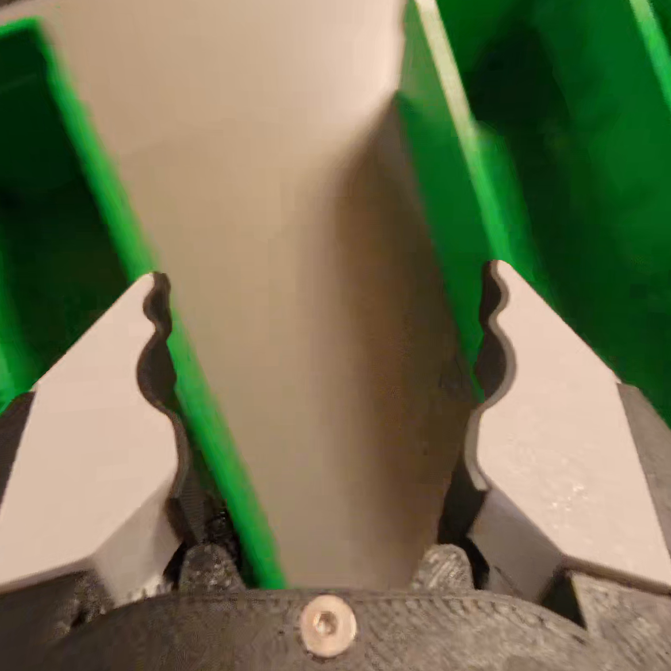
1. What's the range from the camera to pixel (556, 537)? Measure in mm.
approximately 65 millimeters
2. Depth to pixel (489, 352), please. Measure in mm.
approximately 105 millimeters
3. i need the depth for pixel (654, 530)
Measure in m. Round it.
approximately 0.07 meters
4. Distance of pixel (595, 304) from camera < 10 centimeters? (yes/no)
no
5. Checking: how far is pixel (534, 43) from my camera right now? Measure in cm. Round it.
approximately 28 centimeters
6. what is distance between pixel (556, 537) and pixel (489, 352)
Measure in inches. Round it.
approximately 2 inches
